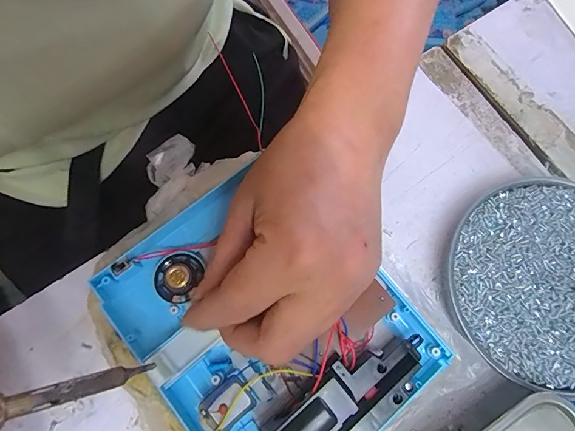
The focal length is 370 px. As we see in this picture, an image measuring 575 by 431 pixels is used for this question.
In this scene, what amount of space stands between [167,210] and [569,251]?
266 mm

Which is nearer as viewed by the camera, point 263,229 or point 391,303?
point 263,229

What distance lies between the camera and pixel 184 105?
326 mm

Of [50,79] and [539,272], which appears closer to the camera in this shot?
[50,79]

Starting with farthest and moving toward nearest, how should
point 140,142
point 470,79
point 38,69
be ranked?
point 140,142 > point 470,79 > point 38,69

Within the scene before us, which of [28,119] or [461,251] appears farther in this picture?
[461,251]

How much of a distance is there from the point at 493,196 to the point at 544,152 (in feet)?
0.209

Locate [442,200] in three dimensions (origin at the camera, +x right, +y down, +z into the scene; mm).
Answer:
(115, -11, 265)

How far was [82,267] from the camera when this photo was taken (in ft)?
0.867

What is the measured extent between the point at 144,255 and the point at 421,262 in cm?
18.1

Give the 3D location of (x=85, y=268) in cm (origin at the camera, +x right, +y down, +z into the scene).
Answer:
(-13.7, 3.6, 26.5)

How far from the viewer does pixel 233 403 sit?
0.631 feet

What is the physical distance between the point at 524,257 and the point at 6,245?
0.434m

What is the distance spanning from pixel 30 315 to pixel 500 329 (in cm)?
30.4

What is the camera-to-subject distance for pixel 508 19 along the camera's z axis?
29.5 cm

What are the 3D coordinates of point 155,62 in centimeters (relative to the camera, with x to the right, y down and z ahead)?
(-7.9, -9.2, 22.9)

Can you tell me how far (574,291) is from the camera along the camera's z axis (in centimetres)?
22.9

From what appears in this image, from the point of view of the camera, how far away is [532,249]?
9.41 inches

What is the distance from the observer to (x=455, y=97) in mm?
286

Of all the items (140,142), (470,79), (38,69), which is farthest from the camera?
(140,142)

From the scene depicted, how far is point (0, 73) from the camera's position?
18.6 centimetres

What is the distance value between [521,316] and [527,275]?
0.028m

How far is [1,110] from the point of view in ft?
0.652
